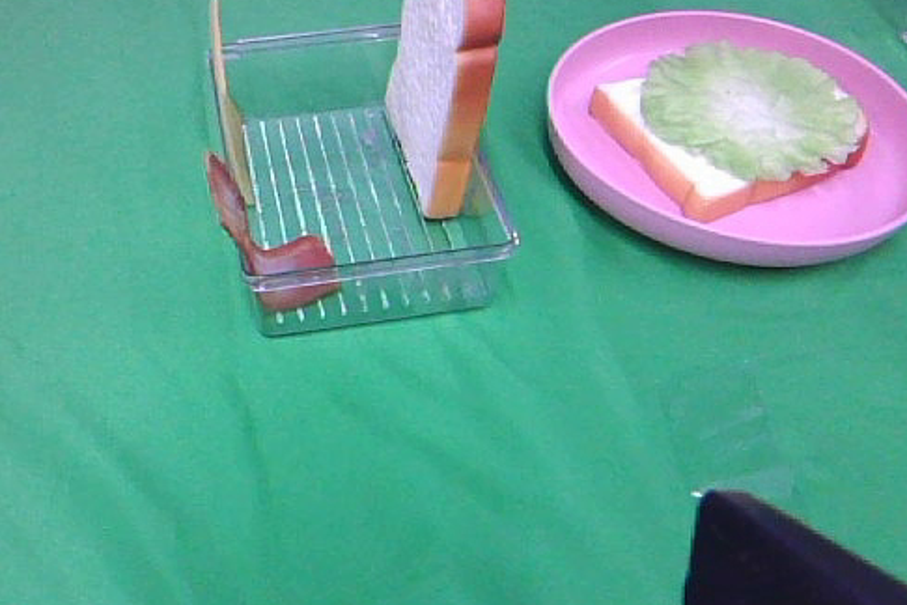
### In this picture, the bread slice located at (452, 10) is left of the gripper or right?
right

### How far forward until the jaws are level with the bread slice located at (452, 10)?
14.3 in

